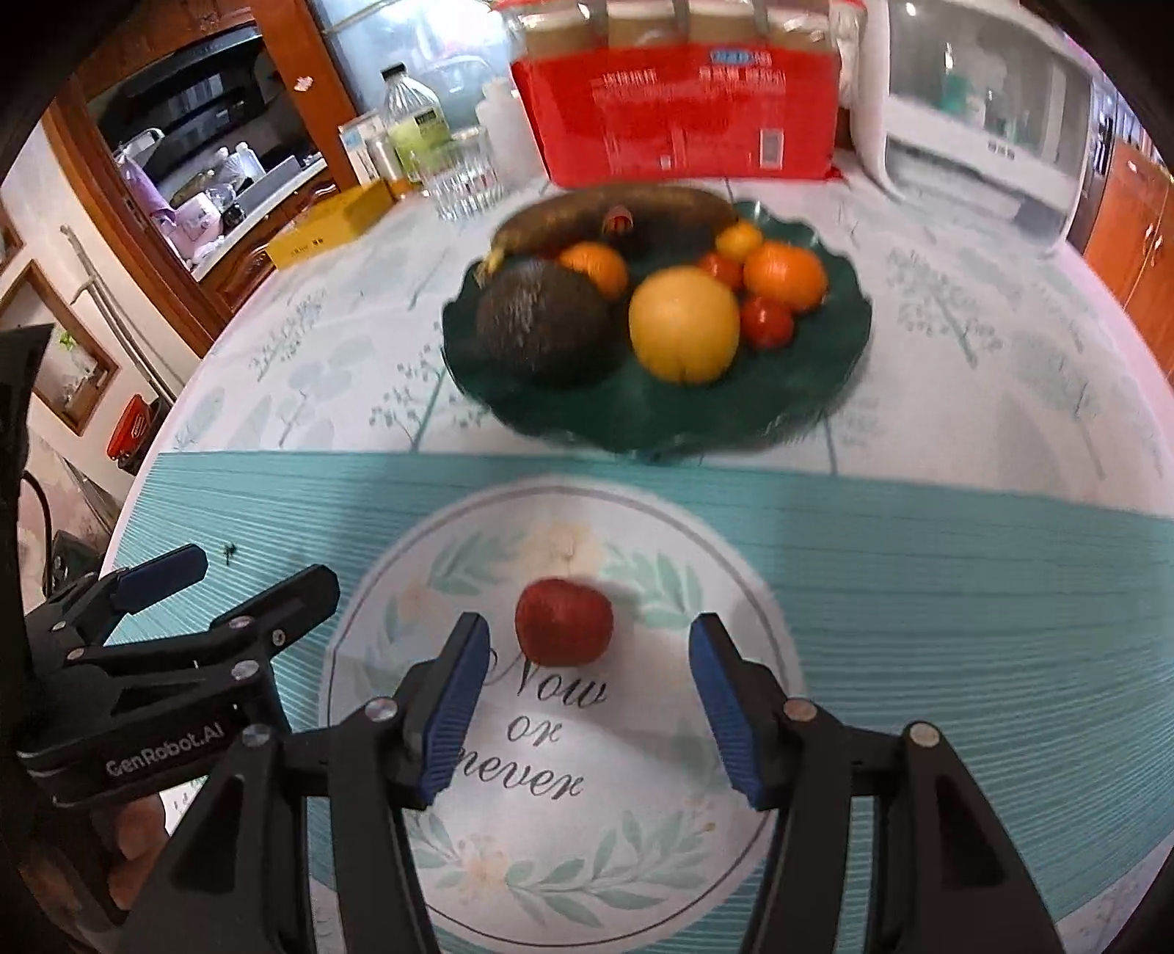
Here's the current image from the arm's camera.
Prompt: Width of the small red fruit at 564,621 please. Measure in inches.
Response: Best guess: 1.3 in.

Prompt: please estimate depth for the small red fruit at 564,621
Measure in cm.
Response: Around 14.0 cm.

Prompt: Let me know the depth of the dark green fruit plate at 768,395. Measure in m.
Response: About 0.183 m from the camera.

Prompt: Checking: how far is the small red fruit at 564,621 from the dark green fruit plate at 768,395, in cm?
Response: It's about 12.9 cm.

